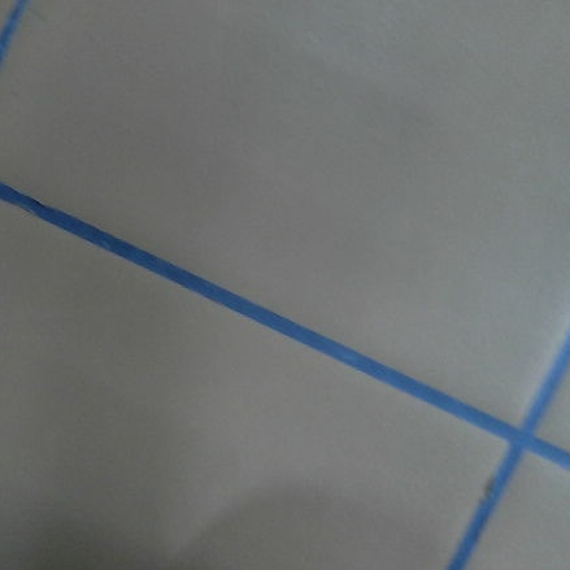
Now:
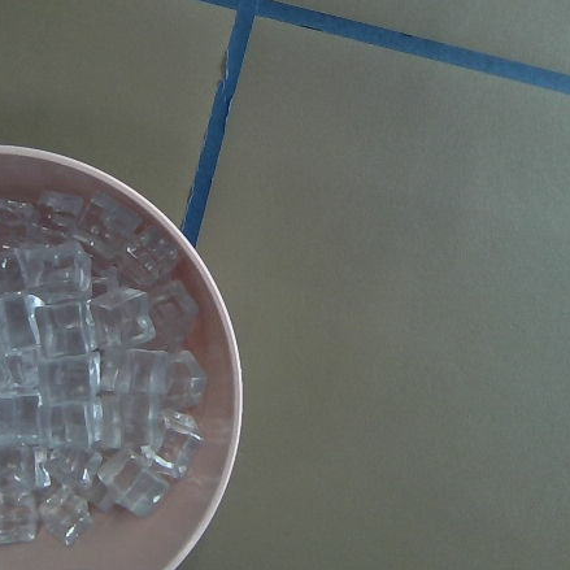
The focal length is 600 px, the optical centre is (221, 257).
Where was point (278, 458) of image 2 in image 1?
out of view
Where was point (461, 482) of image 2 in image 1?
out of view
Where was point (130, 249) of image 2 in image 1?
out of view
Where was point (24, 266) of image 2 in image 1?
out of view
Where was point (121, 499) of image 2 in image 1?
out of view
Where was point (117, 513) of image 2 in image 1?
out of view
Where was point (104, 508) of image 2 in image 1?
out of view
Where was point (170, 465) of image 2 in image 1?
out of view
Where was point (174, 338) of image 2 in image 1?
out of view
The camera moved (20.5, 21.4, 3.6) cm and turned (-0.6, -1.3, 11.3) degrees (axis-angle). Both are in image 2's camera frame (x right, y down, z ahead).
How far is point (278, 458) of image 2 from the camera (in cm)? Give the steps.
Same point in image 1: out of view, so can't triangulate
Depth by eye ≈ 33.6 cm
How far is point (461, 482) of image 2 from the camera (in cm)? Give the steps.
Same point in image 1: out of view, so can't triangulate
Depth by eye ≈ 33.6 cm
